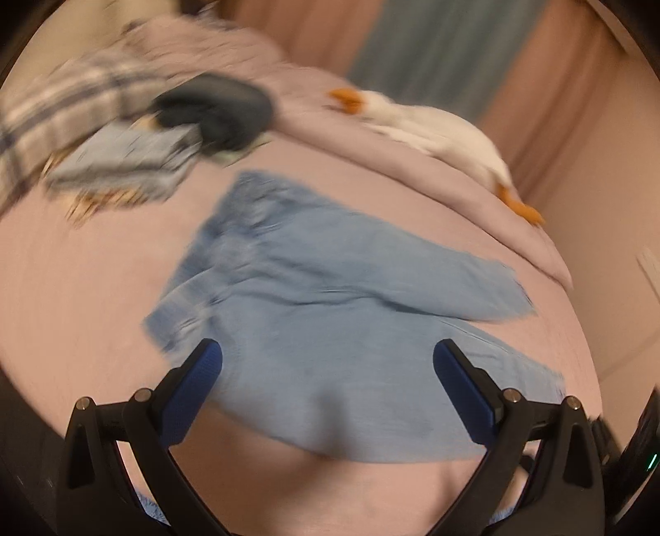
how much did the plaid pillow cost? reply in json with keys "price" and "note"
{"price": null, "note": "can't tell the price from a photo"}
From the camera's point of view, is the surface at 446,146 more than 100 centimetres away? Answer yes or no.
No.
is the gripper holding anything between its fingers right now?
no, it's empty
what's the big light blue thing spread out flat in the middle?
a pair of jeans
